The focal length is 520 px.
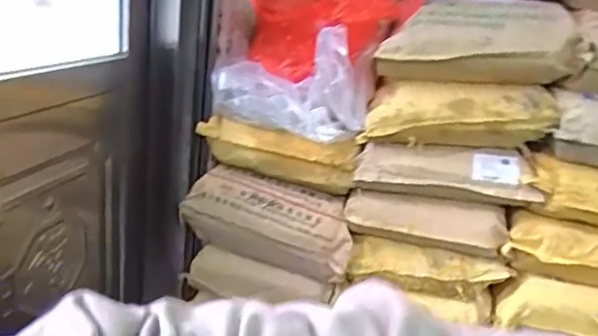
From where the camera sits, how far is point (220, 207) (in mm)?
1418

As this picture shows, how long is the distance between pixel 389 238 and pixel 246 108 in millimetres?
492

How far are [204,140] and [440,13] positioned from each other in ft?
2.181

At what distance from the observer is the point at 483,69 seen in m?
1.140

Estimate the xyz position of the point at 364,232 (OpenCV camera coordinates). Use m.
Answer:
(0.170, 0.168, 1.345)

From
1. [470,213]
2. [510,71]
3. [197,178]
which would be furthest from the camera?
[197,178]

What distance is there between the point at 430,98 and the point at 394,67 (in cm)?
11.1

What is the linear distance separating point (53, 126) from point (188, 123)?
44.8cm

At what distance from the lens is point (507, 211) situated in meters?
1.252

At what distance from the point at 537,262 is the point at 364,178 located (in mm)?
449

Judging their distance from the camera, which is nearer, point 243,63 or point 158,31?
point 243,63

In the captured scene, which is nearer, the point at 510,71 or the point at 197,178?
the point at 510,71

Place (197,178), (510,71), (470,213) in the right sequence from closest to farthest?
(510,71), (470,213), (197,178)

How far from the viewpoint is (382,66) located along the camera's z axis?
119.6 cm

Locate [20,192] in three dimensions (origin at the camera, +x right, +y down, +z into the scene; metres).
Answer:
(-0.563, 0.049, 1.046)

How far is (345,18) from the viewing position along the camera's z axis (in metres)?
1.285

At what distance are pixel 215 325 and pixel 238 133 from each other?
112.4 cm

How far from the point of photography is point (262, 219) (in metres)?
1.387

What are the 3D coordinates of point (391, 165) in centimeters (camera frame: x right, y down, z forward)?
(22.4, -0.5, 125.2)

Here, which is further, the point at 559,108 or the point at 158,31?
the point at 158,31

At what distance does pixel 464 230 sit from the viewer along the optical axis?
1272 millimetres

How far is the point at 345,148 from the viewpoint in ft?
4.169

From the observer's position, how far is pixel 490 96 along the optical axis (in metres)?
1.162
